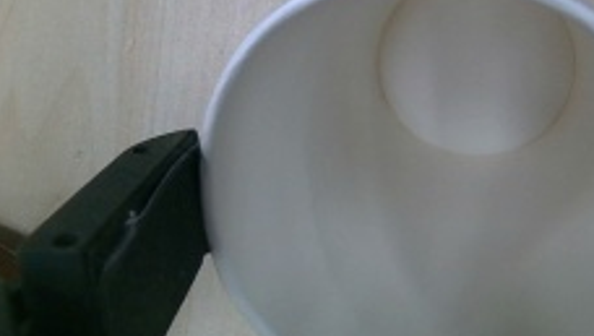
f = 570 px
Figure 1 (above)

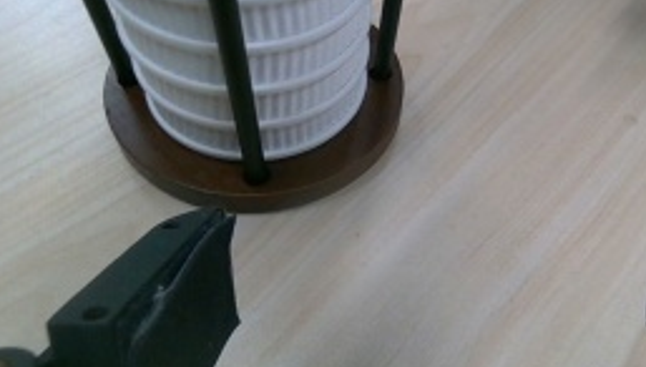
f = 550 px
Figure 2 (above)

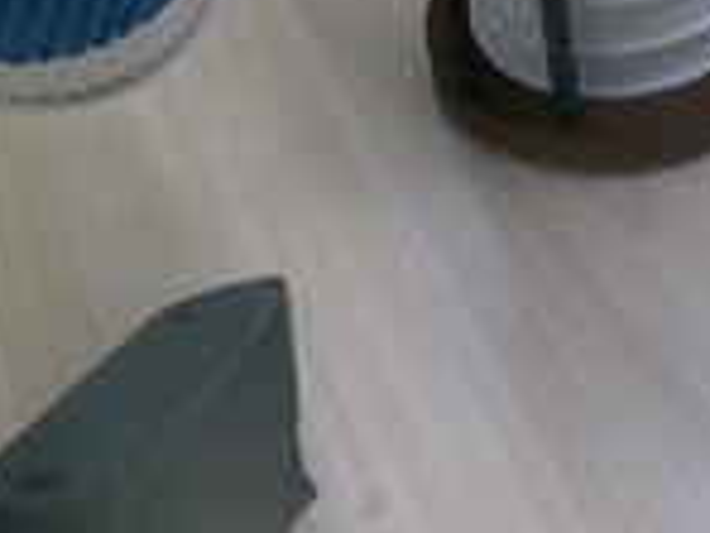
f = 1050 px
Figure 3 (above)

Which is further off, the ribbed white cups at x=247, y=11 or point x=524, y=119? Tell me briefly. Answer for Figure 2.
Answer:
The more distant is point x=524, y=119.
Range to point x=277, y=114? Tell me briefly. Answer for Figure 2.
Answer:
Its depth is about 16.8cm.
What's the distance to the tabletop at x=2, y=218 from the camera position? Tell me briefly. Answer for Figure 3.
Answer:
The depth is 31.0cm.
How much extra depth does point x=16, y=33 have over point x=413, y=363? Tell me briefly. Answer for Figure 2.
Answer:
Depth difference is 7.6cm.
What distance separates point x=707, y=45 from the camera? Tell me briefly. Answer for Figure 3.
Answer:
25.6cm.
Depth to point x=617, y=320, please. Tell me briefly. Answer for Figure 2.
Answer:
Looks like 16.6cm.
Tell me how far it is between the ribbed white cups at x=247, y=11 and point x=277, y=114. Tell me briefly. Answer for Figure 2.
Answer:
Somewhere around 3.8cm.
